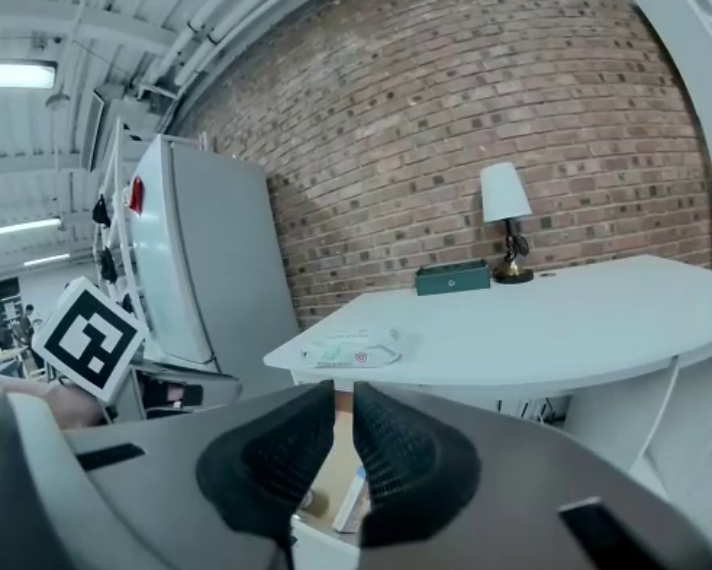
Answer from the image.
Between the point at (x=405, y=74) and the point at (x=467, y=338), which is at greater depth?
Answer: The point at (x=405, y=74)
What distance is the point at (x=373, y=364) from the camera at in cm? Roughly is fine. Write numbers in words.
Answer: Thirty-eight centimetres
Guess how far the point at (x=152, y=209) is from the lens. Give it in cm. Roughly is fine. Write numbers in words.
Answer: Sixty-two centimetres
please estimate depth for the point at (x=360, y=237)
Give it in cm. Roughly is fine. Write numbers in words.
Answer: Ninety-nine centimetres
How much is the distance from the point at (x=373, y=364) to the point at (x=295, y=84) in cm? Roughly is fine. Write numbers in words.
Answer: One hundred forty-two centimetres
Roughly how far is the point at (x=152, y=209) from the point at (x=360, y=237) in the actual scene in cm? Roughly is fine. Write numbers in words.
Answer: Eighty-nine centimetres
